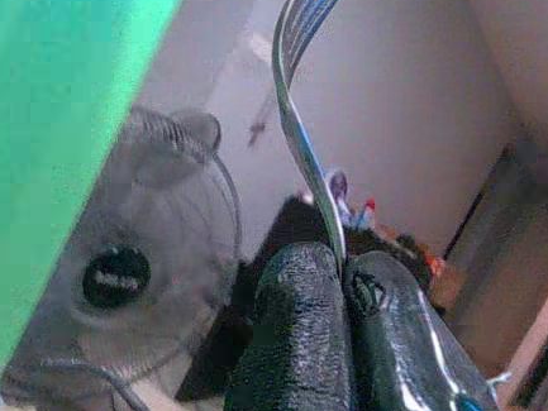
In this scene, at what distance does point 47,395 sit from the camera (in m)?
0.807

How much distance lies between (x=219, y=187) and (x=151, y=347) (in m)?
0.279

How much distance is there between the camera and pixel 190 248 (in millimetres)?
808

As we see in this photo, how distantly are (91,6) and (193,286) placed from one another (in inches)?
22.21

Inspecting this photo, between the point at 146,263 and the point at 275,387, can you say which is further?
the point at 146,263

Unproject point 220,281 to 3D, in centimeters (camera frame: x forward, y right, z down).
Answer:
(84.7, -8.6, 12.5)

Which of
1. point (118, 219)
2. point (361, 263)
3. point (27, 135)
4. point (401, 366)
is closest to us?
point (401, 366)

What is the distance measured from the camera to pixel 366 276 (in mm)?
79

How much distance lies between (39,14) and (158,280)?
1.729 feet

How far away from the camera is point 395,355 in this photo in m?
0.061

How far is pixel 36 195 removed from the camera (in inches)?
13.77

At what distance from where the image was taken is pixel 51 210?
0.362m

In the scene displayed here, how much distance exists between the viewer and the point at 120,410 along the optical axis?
87.6cm

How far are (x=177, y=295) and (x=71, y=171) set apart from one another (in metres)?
0.487

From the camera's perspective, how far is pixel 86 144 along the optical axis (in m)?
0.362

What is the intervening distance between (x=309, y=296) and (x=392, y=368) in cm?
1.7

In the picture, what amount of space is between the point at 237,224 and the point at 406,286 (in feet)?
2.534

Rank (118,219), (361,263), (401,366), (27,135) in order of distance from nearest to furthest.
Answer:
1. (401,366)
2. (361,263)
3. (27,135)
4. (118,219)

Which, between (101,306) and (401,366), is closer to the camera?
(401,366)

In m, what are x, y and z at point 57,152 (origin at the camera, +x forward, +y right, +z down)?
(0.349, -0.143, -0.035)

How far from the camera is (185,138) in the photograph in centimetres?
75.7

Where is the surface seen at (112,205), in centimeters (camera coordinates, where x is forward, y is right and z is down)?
(70.0, -21.6, 0.1)

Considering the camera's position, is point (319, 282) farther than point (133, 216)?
No
